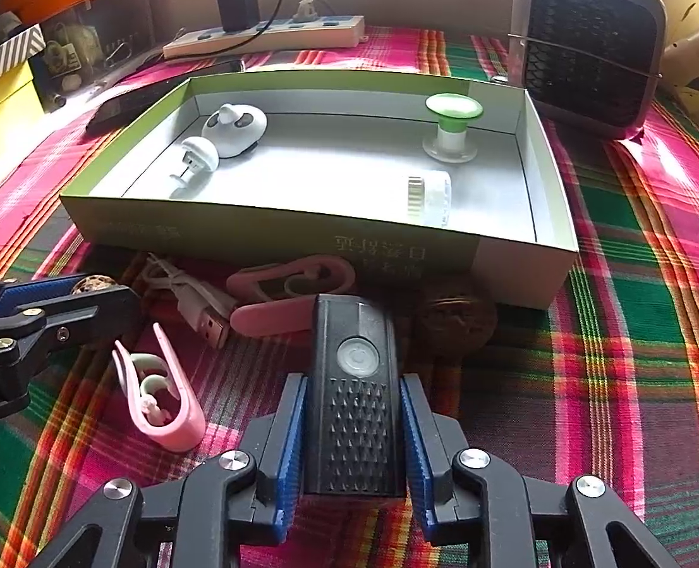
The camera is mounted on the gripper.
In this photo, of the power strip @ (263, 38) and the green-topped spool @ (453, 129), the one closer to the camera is the green-topped spool.
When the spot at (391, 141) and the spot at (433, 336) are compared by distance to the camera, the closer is the spot at (433, 336).
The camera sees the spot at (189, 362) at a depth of 0.138 metres.
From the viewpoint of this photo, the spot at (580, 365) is 0.128 metres away.
